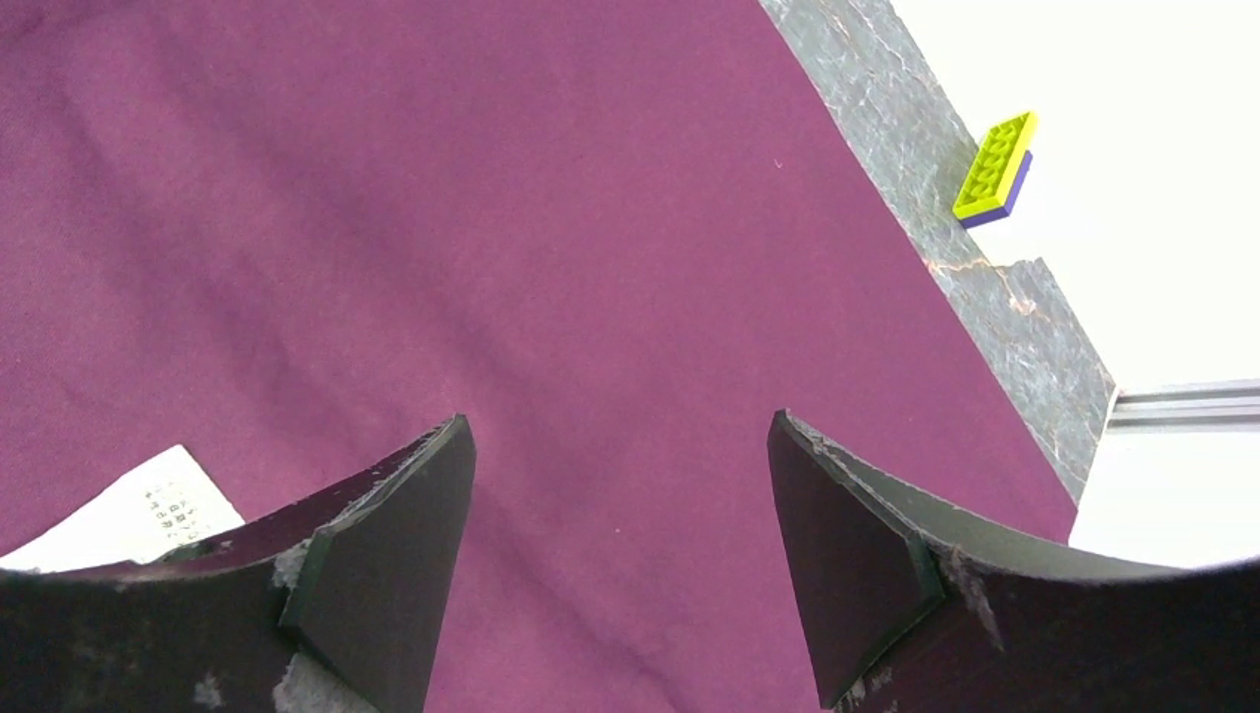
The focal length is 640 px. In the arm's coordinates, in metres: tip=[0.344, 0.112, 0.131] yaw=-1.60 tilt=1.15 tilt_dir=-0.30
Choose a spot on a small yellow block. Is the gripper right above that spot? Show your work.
Small yellow block: at (994, 167)
Going straight down, the gripper lands at: (466, 449)
Gap right in the image ≈ 0.352 m
Gap up in the image ≈ 0.200 m
Image right, in the arm's axes = (cos(yaw), sin(yaw)) = (cos(-1.60), sin(-1.60)) = (-0.029, -1.000)
Image up, in the arm's axes = (-sin(yaw), cos(yaw)) = (1.000, -0.029)
Move = gap right × image right + gap up × image up = 0.352 × (-0.029, -1.000) + 0.200 × (1.000, -0.029) = (0.190, -0.358) m
New position = tip + move = (0.344, 0.112) + (0.190, -0.358) = (0.534, -0.246) m
Distance to move = √(0.190² + (-0.358)²) = 0.405 m
Lined up (within 0.02 m)? 0.405 ≥ 0.02, so no
